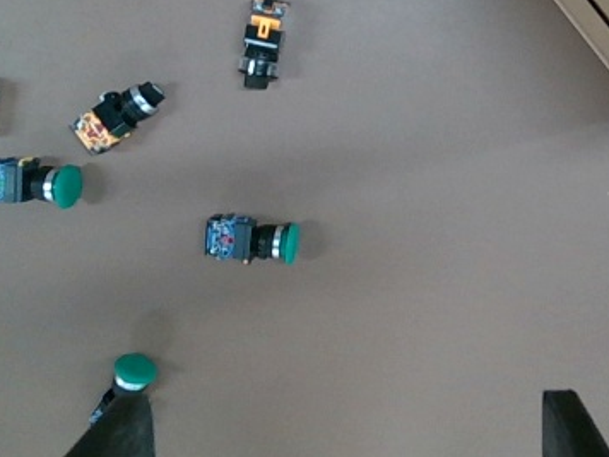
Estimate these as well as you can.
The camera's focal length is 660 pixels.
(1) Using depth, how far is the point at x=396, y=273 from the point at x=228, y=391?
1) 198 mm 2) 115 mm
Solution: 1
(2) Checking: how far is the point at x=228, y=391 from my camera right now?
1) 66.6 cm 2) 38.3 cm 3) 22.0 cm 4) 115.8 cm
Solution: 1
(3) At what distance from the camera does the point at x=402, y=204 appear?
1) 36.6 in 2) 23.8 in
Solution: 2
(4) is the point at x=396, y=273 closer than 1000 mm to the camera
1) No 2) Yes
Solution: 2
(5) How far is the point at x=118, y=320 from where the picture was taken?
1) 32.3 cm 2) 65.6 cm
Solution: 2
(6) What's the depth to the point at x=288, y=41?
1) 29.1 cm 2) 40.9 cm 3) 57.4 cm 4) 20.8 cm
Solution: 3
